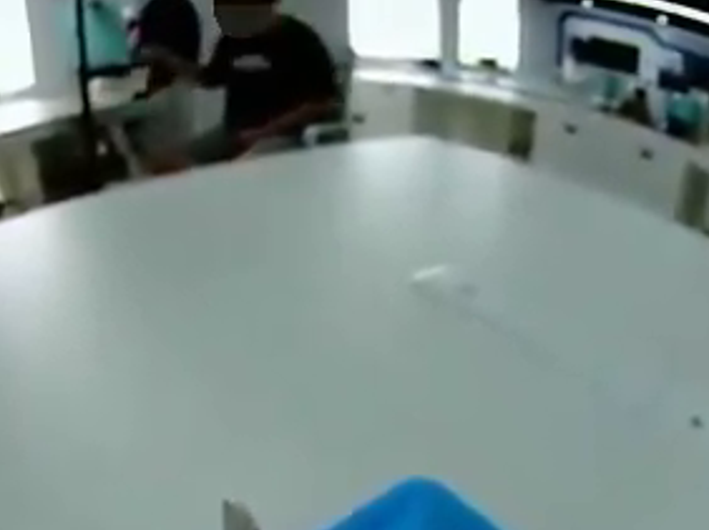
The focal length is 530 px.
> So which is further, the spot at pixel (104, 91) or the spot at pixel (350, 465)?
spot at pixel (104, 91)
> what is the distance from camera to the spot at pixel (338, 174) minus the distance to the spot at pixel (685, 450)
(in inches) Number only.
18.7
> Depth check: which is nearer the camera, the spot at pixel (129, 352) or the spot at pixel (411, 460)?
spot at pixel (411, 460)
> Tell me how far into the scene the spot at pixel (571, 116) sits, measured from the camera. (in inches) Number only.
93.6
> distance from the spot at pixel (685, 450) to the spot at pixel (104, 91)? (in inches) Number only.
92.2
